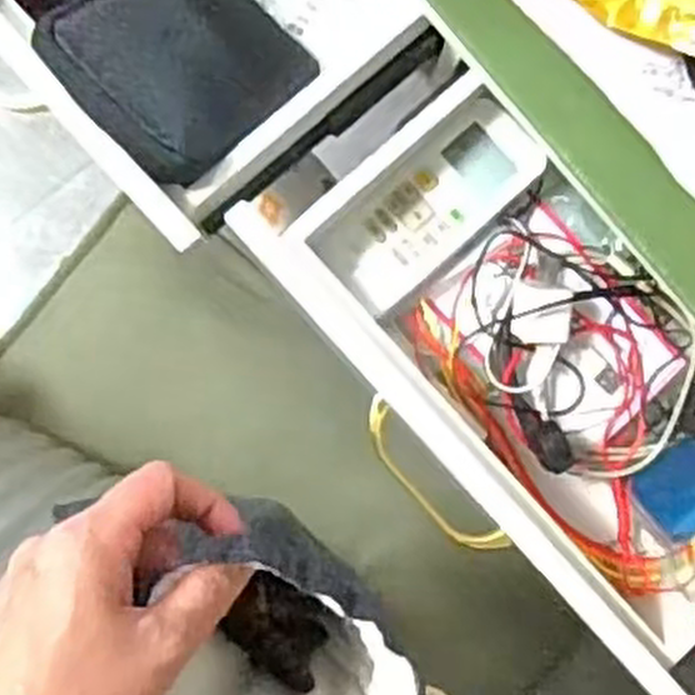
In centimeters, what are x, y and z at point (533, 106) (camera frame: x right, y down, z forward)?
(8.9, -11.5, 46.8)

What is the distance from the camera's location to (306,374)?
694mm

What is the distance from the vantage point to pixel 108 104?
46.8cm

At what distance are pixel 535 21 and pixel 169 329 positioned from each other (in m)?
0.347

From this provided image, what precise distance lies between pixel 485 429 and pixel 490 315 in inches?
2.54

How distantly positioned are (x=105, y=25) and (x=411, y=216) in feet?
0.580

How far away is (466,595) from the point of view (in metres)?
0.702

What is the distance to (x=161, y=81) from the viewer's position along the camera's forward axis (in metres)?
0.491

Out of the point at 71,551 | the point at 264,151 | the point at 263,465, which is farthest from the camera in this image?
the point at 263,465

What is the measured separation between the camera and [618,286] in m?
0.540

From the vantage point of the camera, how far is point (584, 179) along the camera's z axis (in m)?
0.461

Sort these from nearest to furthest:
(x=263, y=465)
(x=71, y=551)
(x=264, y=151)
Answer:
(x=71, y=551) < (x=264, y=151) < (x=263, y=465)

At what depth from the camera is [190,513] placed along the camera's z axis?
1.124ft

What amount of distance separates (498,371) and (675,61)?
18.5cm

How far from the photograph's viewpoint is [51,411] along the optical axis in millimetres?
711

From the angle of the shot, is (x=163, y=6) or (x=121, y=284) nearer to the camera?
(x=163, y=6)

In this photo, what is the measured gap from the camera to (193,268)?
70.4 centimetres

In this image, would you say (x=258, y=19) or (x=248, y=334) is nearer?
(x=258, y=19)

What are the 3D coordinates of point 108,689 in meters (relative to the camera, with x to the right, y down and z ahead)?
(-0.068, 0.098, 0.291)

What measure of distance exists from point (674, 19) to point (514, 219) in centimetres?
14.1

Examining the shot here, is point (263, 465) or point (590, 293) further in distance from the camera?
point (263, 465)

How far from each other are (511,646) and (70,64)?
0.489 m

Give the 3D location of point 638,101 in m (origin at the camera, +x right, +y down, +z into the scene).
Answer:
(0.140, -0.119, 0.468)
